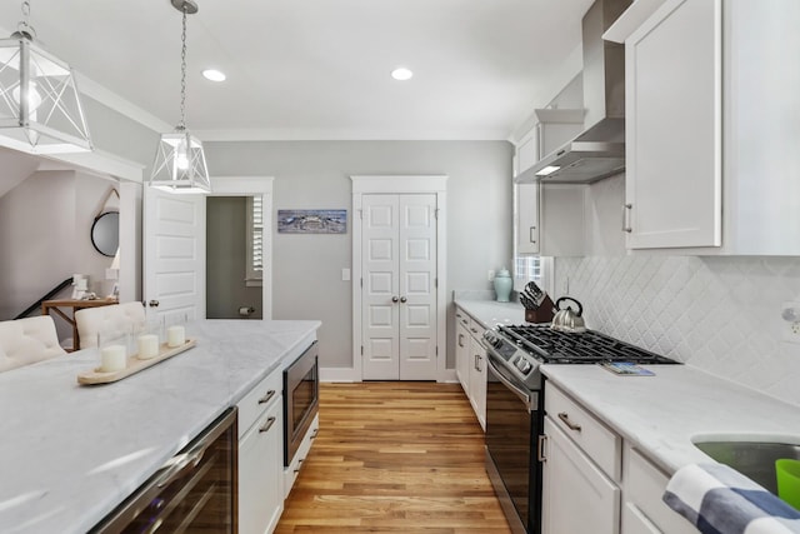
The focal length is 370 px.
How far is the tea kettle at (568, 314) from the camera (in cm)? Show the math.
Edge pixels: (568, 296), (569, 331)
Actual size ≈ 22.0 cm
Size in the image = sqrt((569 - 568)^2 + (331 - 296)^2) = 35 px
Depth = focal length * actual size / size in the image = 370 * 22.0 / 35 = 232.6 cm
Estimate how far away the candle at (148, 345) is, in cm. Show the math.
Edge pixels: (148, 334), (148, 359)
Actual size ≈ 10.4 cm
Size in the image = 359 - 334 = 25 px
Depth = focal length * actual size / size in the image = 370 * 10.4 / 25 = 153.9 cm
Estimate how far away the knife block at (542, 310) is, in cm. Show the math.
Edge pixels: (524, 311), (554, 311)
Actual size ≈ 21.7 cm
Size in the image = 554 - 524 = 30 px
Depth = focal length * actual size / size in the image = 370 * 21.7 / 30 = 267.6 cm
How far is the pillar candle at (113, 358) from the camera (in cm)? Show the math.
Edge pixels: (113, 344), (113, 372)
Actual size ≈ 9.9 cm
Size in the image = 372 - 344 = 28 px
Depth = focal length * actual size / size in the image = 370 * 9.9 / 28 = 130.8 cm
